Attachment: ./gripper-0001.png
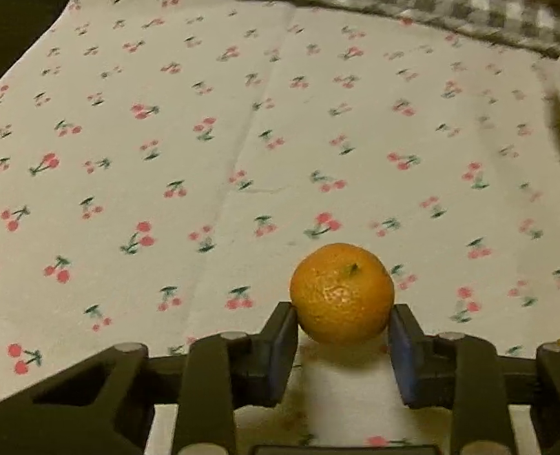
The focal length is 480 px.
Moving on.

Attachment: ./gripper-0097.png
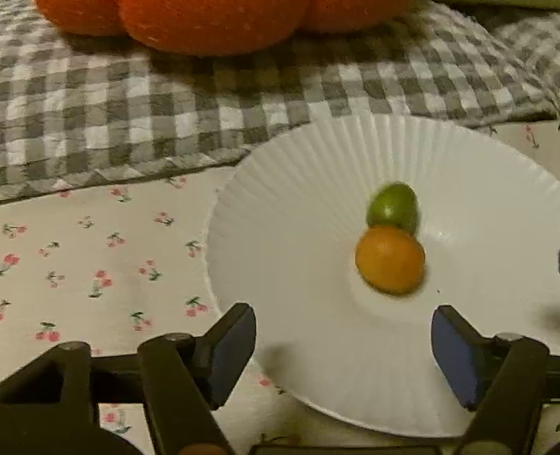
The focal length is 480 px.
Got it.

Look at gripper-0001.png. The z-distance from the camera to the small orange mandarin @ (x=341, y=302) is 143 mm.
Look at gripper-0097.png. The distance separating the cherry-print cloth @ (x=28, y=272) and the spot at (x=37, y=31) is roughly 222 mm.
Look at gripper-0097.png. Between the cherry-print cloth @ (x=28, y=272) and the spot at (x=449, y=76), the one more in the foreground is the cherry-print cloth @ (x=28, y=272).
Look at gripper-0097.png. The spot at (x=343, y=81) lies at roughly 343 mm from the camera.
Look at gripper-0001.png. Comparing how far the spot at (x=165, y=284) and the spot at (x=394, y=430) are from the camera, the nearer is the spot at (x=394, y=430).
